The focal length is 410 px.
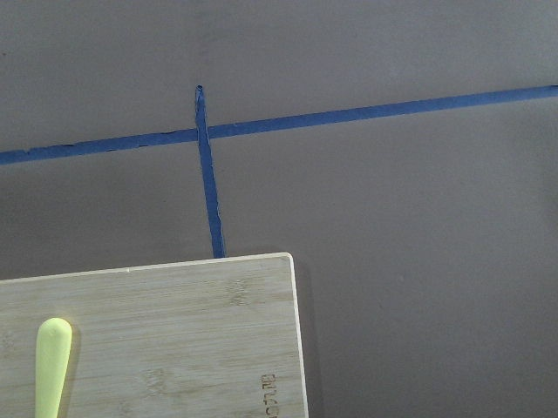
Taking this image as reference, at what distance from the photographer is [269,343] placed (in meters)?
0.295

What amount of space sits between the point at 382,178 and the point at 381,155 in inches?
0.72

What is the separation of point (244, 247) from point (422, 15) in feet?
0.796

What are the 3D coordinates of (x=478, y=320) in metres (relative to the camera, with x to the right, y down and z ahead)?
(0.158, 0.087, 0.322)

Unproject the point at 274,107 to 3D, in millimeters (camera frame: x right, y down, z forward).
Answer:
(-4, -83, 324)

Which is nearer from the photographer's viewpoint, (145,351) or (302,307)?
(145,351)

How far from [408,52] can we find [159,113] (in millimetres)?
208

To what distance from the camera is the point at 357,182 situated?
32.4 cm

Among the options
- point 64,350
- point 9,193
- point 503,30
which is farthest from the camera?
point 503,30

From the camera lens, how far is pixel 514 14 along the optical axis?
34.3 cm

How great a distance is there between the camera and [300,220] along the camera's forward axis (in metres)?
0.318

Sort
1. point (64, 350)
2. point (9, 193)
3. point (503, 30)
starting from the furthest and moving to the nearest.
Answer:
point (503, 30) → point (9, 193) → point (64, 350)

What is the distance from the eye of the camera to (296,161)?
32.2cm

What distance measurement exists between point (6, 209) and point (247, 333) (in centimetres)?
20.3

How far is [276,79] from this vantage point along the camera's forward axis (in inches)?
12.81

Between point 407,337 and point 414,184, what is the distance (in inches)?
4.78

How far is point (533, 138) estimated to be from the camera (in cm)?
33.6

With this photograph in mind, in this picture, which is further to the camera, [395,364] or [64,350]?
[395,364]

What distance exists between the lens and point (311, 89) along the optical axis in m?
0.327

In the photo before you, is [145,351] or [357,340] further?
[357,340]

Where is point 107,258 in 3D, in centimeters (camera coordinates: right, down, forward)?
(-12.9, 3.5, 30.6)

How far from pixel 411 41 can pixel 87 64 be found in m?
0.261

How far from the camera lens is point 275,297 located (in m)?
0.298
